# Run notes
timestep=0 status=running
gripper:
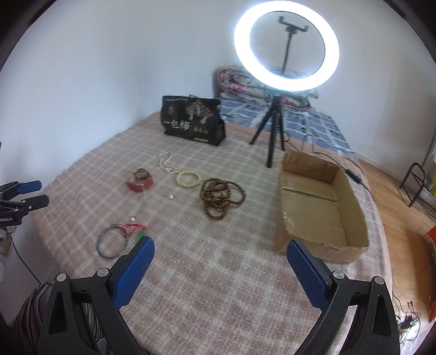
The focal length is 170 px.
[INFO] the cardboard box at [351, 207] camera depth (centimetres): 27
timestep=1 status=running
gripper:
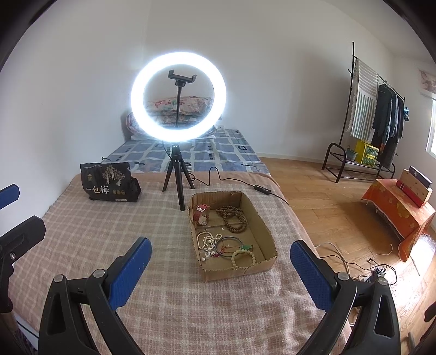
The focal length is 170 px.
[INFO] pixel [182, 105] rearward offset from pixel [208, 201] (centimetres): 58
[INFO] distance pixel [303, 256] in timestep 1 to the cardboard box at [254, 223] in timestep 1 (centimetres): 37
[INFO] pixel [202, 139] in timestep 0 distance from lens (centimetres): 52
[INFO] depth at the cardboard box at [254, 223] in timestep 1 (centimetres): 45
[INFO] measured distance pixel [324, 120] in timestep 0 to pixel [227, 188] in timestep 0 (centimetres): 119
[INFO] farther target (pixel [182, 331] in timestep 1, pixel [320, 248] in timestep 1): pixel [320, 248] in timestep 1
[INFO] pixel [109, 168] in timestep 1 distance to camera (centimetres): 47
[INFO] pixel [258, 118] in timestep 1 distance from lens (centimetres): 168
